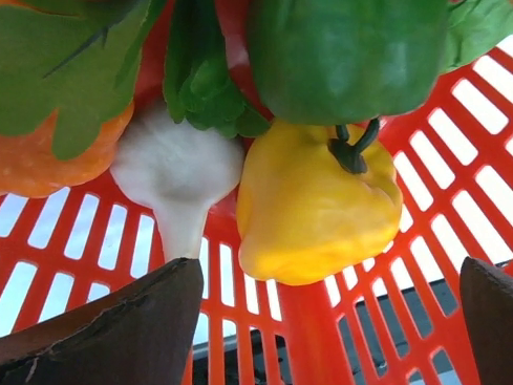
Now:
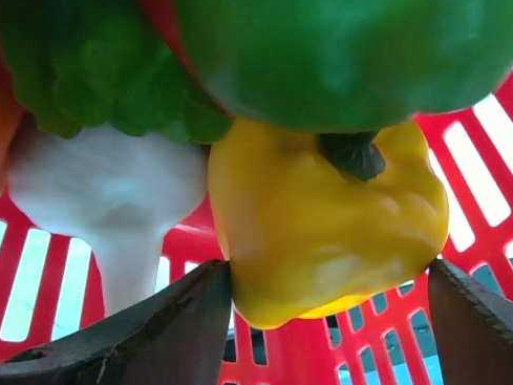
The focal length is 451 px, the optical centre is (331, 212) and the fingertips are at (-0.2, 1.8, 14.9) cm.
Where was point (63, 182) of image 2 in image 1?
[149, 161]
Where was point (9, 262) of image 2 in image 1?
[102, 225]
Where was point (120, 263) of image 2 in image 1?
[176, 226]
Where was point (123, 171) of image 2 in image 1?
[188, 158]
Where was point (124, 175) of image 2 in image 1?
[188, 161]
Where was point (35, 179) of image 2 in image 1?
[131, 157]
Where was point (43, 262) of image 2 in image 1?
[123, 226]
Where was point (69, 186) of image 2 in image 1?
[152, 165]
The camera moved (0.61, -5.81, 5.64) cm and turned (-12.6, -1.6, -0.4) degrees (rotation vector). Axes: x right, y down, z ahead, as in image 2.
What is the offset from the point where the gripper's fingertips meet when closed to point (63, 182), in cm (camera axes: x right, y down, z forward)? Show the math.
In image 1: (149, 161)
Lens distortion: small
Without the rotation = (149, 161) rotated by (12.6, 1.6, 0.4) degrees = (155, 56)
Parallax in y = 56 - 182 = -126 px
Pixels from centre = 56 - 212 = -156 px
Depth = (focal length * move down - pixels from centre * move ahead) / parallax = (451 * (-5.81) - (-156) * 5.64) / (-126) = (-2620.31 - (-879.84)) / (-126) = -1740.47 / (-126) = 13.8 cm
Right of the camera = (x - centre x) * depth / focal length = (63 - 331) * 13.8 / 451 = -8.2 cm
Down from the camera = (y - centre y) * depth / focal length = (182 - 212) * 13.8 / 451 = -0.9 cm
Offset = (right, down, depth) - fingertips = (-8.2, -0.9, 13.8) - (-0.2, 1.8, 14.9) = (-8.0, -2.7, -1.1) cm
Would the fingertips close on that exact spot? no
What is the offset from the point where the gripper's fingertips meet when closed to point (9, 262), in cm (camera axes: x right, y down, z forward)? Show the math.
In image 1: (102, 225)
Lens distortion: small
Without the rotation = (102, 225) rotated by (12.6, 1.6, 0.4) degrees = (114, 124)
Parallax in y = 124 - 262 = -138 px
Pixels from centre = 124 - 212 = -88 px
Depth = (focal length * move down - pixels from centre * move ahead) / parallax = (451 * (-5.81) - (-88) * 5.64) / (-138) = (-2620.31 - (-496.32)) / (-138) = -2123.99 / (-138) = 15.4 cm
Right of the camera = (x - centre x) * depth / focal length = (9 - 331) * 15.4 / 451 = -11.0 cm
Down from the camera = (y - centre y) * depth / focal length = (262 - 212) * 15.4 / 451 = 1.7 cm
Offset = (right, down, depth) - fingertips = (-11.0, 1.7, 15.4) - (-0.2, 1.8, 14.9) = (-10.8, -0.1, 0.5) cm
Would the fingertips close on that exact spot? no
